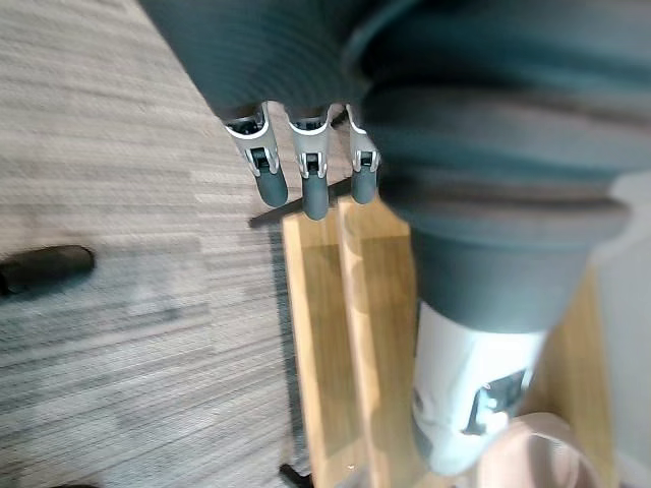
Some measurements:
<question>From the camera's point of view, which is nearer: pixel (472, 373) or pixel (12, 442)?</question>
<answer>Pixel (472, 373).</answer>
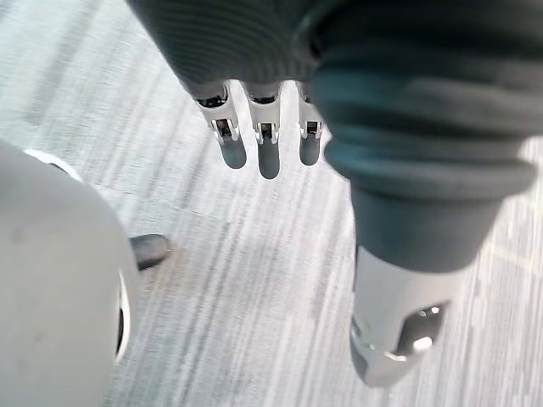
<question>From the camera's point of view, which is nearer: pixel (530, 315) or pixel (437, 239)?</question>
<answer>Pixel (437, 239).</answer>
